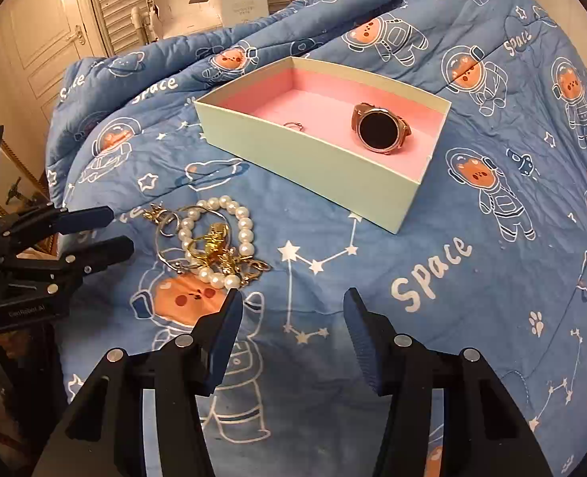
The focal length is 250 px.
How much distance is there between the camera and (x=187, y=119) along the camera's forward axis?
0.794ft

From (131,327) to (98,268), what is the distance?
0.044 m

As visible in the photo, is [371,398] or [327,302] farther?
[327,302]

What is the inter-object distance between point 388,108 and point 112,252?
285 millimetres

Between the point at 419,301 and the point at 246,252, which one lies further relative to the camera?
the point at 246,252

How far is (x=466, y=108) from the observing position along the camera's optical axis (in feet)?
0.735

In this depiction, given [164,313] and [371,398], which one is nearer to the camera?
[371,398]

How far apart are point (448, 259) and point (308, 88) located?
25.4 cm

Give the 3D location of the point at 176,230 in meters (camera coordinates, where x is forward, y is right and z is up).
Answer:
(0.164, -0.084, 0.006)

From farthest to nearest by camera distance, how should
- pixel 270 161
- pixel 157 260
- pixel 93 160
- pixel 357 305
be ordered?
pixel 93 160 → pixel 270 161 → pixel 157 260 → pixel 357 305

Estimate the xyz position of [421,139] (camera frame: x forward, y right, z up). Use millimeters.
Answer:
(212, 131, 100)

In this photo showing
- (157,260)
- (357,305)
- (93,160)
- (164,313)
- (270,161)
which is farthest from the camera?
(93,160)

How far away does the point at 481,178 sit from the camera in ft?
0.588

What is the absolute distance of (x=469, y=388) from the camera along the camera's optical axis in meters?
0.049

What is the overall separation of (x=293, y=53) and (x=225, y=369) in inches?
14.66

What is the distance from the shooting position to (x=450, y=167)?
18.8cm

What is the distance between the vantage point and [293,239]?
0.158 m

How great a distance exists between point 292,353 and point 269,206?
101 mm

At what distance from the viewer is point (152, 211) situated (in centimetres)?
17.5

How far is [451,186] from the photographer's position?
6.89 inches

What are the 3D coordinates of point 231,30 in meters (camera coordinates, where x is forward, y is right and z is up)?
(0.269, -0.096, 0.320)

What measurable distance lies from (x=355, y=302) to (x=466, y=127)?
27.9cm

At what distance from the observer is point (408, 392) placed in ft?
0.173
